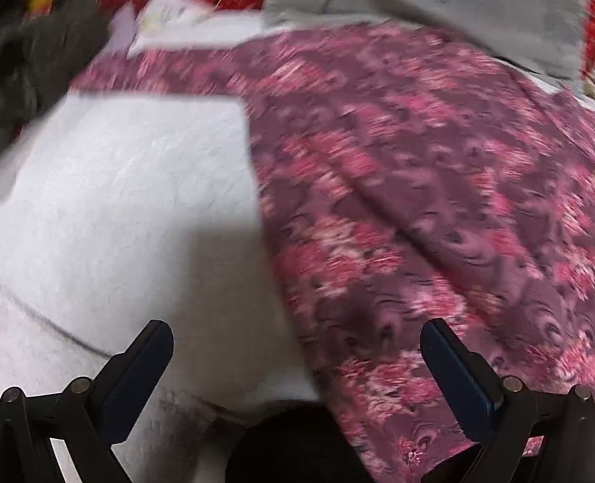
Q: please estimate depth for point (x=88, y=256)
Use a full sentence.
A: Seen from the camera, point (x=88, y=256) lies at a depth of 194 mm.
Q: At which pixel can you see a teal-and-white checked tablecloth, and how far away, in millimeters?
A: This image doesn't seem to have a teal-and-white checked tablecloth in it.
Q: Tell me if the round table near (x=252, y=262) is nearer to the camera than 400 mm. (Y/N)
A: No round table in view, so I can't say.
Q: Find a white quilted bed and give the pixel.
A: (x=120, y=220)
